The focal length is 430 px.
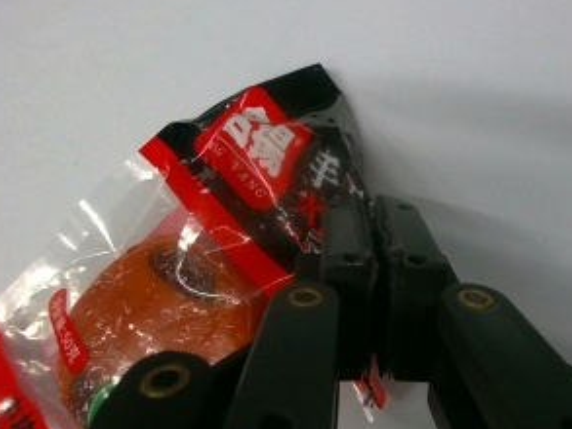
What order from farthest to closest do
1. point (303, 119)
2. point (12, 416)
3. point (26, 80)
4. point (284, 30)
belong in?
point (26, 80) > point (284, 30) > point (12, 416) > point (303, 119)

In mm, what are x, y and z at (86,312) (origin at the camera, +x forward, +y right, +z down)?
(102, -46, 23)

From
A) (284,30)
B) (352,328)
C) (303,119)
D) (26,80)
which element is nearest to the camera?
(352,328)

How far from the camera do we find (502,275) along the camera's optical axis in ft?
0.353

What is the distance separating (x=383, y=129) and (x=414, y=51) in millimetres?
30

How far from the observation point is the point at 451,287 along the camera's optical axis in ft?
0.238

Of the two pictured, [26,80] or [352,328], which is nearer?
[352,328]

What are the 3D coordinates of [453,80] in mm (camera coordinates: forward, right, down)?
(130, 53, -42)

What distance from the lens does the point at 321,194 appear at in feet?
0.317

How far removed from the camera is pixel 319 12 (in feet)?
0.518

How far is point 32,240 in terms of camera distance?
17.2cm

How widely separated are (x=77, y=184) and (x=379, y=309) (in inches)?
5.40

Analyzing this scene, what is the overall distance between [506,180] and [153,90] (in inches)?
5.37

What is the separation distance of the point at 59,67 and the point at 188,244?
0.150m

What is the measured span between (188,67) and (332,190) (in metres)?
0.105

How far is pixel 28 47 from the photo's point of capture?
0.214 meters

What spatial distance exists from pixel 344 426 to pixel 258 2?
155mm

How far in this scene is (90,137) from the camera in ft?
0.588

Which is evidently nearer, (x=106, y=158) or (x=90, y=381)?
(x=90, y=381)

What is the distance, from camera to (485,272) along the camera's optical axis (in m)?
0.110

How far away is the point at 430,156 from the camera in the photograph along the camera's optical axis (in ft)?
0.410

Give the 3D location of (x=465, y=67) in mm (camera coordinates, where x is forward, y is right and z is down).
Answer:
(130, 57, -47)
